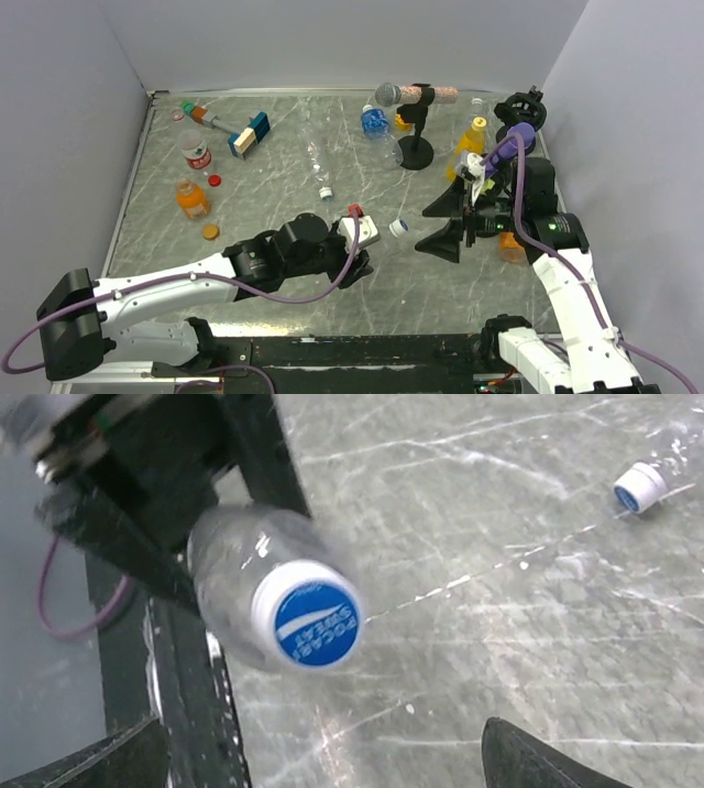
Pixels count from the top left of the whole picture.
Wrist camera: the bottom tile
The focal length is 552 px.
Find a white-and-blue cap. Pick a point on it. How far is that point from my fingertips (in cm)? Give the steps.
Where the fingertips would meet: at (324, 732), depth ≈ 14.9 cm
White-and-blue cap: at (641, 486), depth ≈ 38.9 cm
Ahead = object depth − fingertip depth = 38.9 − 14.9 = 24.0 cm
Right of the fingertips ≈ 21.8 cm
Down from the fingertips ≈ -14.5 cm
Straight-line distance = √(ahead² + right² + down²) = √(24.0² + 21.8² + (-14.5)²) = 35.5 cm
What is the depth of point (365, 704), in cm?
41.7
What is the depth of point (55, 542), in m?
0.593
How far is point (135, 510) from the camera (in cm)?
22.6
